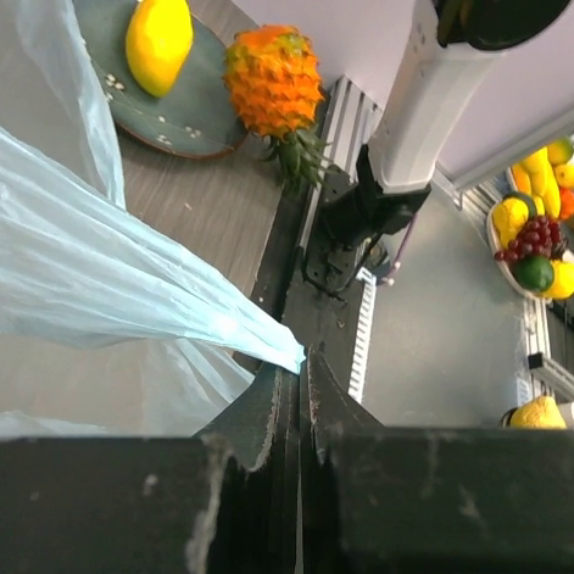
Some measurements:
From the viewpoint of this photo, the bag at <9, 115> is 40 centimeters away.
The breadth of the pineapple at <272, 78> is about 9 centimeters.
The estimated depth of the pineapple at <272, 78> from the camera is 47 centimeters.
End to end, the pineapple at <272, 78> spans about 17 centimeters.
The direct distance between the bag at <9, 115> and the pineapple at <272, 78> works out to 24 centimeters.
